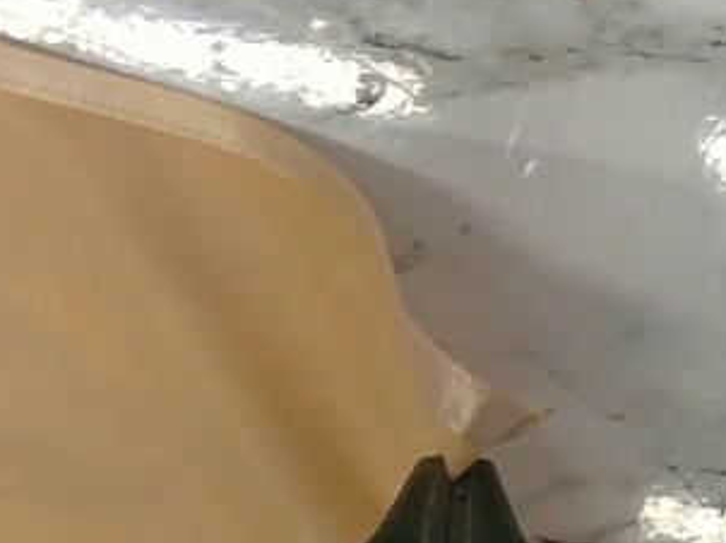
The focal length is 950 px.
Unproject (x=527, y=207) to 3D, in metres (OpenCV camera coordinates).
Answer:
(0.030, -0.012, 0.173)

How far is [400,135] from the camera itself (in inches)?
6.97

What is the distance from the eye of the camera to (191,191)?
191 mm

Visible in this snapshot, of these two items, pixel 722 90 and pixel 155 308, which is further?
pixel 155 308

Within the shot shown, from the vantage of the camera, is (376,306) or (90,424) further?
(90,424)

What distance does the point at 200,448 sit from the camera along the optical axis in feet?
0.661

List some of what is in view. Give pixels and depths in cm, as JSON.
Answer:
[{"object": "napkin", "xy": [37, 376], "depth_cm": 20.7}]

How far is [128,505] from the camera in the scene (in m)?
0.209

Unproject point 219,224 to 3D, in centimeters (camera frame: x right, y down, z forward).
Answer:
(-2.7, -0.9, 19.1)

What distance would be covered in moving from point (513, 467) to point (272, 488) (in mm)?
51

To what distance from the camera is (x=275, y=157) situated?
0.606 feet

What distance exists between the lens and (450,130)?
0.572 ft

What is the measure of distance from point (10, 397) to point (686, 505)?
0.143 metres

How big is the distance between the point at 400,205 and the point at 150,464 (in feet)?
0.259

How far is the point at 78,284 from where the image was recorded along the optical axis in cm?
20.0

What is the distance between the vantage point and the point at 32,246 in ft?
0.659

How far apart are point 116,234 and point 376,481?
0.234ft

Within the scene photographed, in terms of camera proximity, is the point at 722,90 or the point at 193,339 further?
the point at 193,339
